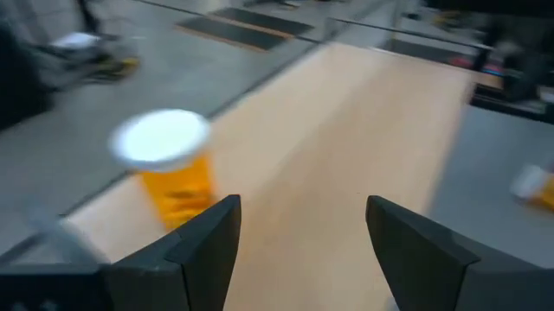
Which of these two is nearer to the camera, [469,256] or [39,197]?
[469,256]

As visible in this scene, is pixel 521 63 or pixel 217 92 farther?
pixel 217 92

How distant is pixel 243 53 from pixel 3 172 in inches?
78.54

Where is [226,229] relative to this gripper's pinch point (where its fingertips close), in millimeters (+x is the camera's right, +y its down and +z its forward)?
(-26, 3, -25)

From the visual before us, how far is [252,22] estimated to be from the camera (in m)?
3.282

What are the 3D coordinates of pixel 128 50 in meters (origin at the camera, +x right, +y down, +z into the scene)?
(-1.507, -1.076, 2.776)

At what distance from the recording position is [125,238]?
17.5 cm

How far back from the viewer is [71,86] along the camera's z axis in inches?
89.46

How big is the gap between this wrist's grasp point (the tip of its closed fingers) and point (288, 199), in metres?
0.089

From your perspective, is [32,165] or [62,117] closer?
[32,165]

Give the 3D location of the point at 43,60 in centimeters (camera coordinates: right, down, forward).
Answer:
(-213.1, -88.8, 250.7)

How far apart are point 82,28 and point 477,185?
3682 mm

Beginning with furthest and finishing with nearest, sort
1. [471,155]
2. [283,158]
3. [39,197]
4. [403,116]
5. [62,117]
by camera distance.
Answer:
1. [62,117]
2. [39,197]
3. [471,155]
4. [403,116]
5. [283,158]

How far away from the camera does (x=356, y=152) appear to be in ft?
0.771

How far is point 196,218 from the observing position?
0.083m

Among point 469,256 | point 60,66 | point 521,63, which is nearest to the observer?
point 469,256

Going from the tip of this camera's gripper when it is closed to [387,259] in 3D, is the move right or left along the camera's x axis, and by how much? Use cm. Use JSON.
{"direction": "right", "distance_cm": 2.4}

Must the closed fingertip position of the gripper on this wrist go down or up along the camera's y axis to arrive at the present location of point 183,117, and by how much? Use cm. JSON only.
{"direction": "up", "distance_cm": 4.1}

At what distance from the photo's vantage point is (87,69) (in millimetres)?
2487

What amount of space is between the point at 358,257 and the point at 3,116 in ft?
8.286

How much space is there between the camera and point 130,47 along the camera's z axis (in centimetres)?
282.9

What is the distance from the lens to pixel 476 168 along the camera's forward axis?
0.427 metres

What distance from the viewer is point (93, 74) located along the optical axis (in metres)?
2.420

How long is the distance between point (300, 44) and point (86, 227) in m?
2.938

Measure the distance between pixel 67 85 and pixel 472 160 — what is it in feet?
9.273

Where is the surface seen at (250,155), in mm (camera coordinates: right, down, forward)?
(-24, -3, 233)

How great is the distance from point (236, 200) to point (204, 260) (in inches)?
1.26
